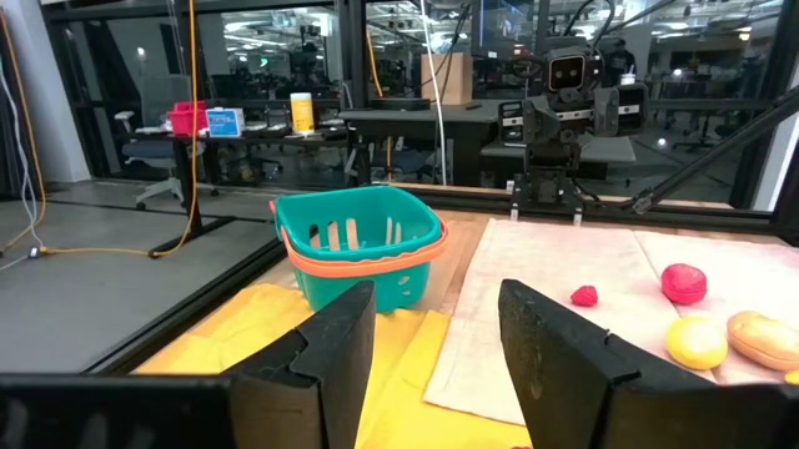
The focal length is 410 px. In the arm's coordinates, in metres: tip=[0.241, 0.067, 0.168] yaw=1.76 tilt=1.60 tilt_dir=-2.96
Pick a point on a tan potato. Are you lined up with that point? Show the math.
Tan potato: pixel (764, 338)
Going straight down, the gripper lands: below the picture
Offset right in the picture ≈ 0.296 m
Offset up in the picture ≈ 0.195 m
Picture right, in the arm's axes = (cos(yaw), sin(yaw)) = (cos(1.76), sin(1.76)) = (-0.188, 0.982)
Picture up, in the arm's axes = (-sin(yaw), cos(yaw)) = (-0.982, -0.188)
Move = offset right × picture right + offset up × picture up = 0.296 × (-0.188, 0.982) + 0.195 × (-0.982, -0.188) = (-0.247, 0.254) m
Goal = tip + move = (0.241, 0.067) + (-0.247, 0.254) = (-0.006, 0.321) m
Length of the move = √((-0.247)² + 0.254²) = 0.354 m
Lined up (within 0.02 m)? 0.354 ≥ 0.02, so no
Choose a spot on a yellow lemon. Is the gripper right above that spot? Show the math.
Yellow lemon: pixel (694, 337)
Going straight down, the gripper lands: below the picture
Offset right in the picture ≈ 0.233 m
Offset up in the picture ≈ 0.192 m
Picture right, in the arm's axes = (cos(yaw), sin(yaw)) = (cos(1.76), sin(1.76)) = (-0.188, 0.982)
Picture up, in the arm's axes = (-sin(yaw), cos(yaw)) = (-0.982, -0.188)
Move = offset right × picture right + offset up × picture up = 0.233 × (-0.188, 0.982) + 0.192 × (-0.982, -0.188) = (-0.232, 0.193) m
Goal = tip + move = (0.241, 0.067) + (-0.232, 0.193) = (0.009, 0.260) m
Length of the move = √((-0.232)² + 0.193²) = 0.302 m
Lined up (within 0.02 m)? 0.302 ≥ 0.02, so no
